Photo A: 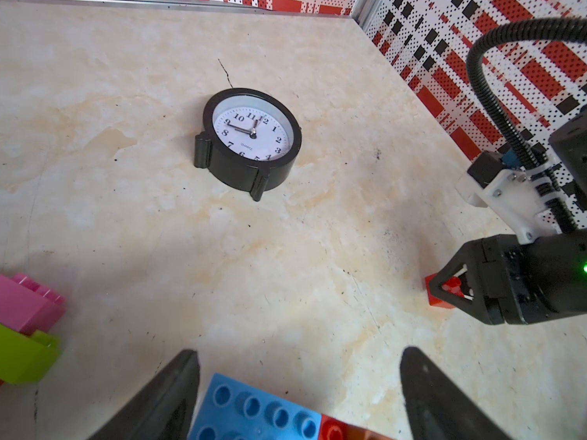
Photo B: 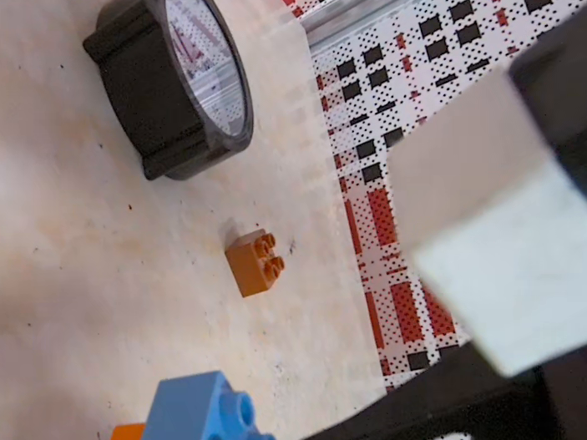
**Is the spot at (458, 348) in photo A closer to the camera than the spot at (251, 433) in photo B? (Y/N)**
N

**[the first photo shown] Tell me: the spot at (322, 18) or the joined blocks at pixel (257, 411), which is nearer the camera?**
The joined blocks at pixel (257, 411)

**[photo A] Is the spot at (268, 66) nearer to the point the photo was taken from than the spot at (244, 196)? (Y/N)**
N

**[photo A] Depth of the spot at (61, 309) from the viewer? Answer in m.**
Approximately 0.185 metres

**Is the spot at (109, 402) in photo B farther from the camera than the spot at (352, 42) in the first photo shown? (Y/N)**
N

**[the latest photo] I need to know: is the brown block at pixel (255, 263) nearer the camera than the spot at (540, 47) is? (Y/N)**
N

